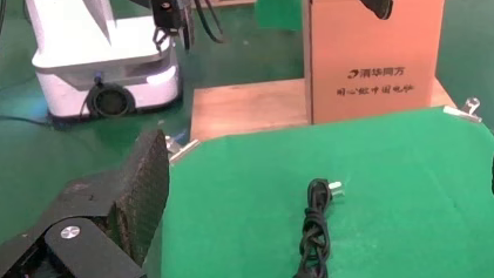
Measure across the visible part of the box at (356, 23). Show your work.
Actual span ~ 42.2 cm
Endpoints: (304, 23), (441, 23)
Span in pixels = 441 - 304 = 137 px
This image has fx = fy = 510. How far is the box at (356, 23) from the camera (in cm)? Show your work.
Distance from the camera = focal length * actual span / span in pixels = 510 * 42.2 / 137 = 157.1 cm
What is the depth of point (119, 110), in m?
2.215
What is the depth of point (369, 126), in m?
1.001
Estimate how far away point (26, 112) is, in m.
2.316
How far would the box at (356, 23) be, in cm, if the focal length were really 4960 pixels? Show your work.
Distance from the camera = focal length * actual span / span in pixels = 4960 * 42.2 / 137 = 1527.8 cm
